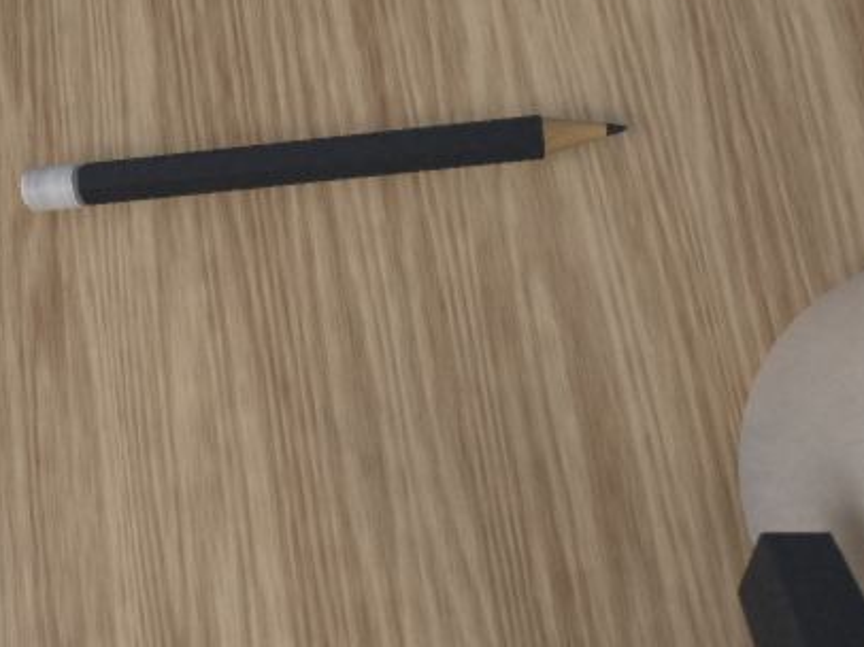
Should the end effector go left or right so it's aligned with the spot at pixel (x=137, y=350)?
left
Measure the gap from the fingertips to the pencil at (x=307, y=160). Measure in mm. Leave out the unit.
96
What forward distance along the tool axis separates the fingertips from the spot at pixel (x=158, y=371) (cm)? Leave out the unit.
7.2
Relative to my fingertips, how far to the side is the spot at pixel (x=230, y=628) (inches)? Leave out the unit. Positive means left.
+0.8
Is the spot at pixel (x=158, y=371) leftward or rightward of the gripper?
left
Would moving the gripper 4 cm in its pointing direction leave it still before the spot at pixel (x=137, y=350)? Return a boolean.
true
